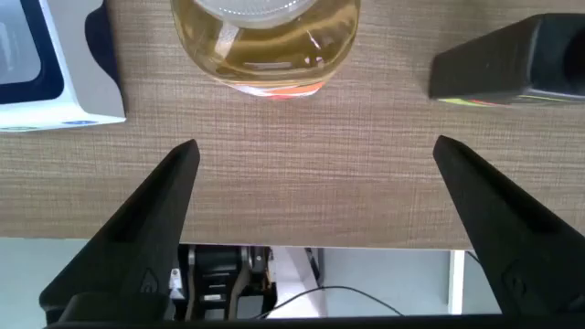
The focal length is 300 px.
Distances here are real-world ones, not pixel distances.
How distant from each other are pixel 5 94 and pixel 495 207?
0.809ft

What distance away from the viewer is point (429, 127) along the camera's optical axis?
228 millimetres

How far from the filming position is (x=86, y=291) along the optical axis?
0.064 m

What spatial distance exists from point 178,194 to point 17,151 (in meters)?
0.221

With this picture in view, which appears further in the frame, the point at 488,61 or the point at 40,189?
the point at 40,189

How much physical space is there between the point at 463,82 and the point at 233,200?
179 mm

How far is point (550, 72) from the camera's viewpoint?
0.132 meters

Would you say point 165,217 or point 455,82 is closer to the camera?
point 165,217

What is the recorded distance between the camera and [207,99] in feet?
0.741

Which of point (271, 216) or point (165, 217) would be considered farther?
point (271, 216)

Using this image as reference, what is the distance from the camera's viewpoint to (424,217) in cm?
23.8

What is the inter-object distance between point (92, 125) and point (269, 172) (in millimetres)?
140

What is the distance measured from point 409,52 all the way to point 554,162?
146 mm

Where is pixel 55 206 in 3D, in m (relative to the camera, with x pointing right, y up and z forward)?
(-0.191, -0.035, 0.238)

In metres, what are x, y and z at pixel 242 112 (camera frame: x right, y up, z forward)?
(-0.038, 0.038, 0.227)

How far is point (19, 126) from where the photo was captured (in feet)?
0.624

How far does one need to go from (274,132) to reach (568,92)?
0.167 meters

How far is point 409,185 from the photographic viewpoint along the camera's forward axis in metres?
0.234

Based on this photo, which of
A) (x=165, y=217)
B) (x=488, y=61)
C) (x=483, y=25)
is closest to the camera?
(x=165, y=217)

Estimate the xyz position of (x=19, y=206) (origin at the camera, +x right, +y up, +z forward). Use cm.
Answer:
(-22.0, -3.6, 23.8)

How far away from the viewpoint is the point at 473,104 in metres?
0.207

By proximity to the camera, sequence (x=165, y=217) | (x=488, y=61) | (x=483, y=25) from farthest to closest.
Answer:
(x=483, y=25), (x=488, y=61), (x=165, y=217)

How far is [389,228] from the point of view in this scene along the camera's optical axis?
0.240 m
